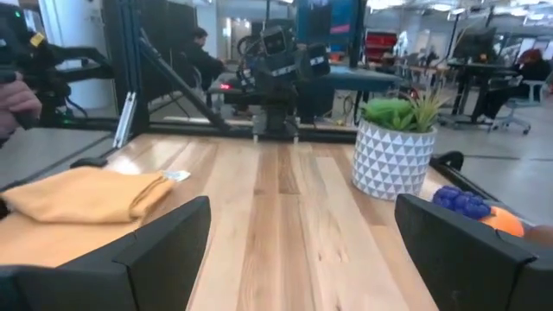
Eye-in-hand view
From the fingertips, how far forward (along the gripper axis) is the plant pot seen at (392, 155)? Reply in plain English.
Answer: 13.1 in ahead.
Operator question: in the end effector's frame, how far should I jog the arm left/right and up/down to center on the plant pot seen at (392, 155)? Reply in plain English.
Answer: Aligning the claw with the plant pot seen at (392, 155) in gripper coordinates takes 6.9 in to the right and 4.0 in down.
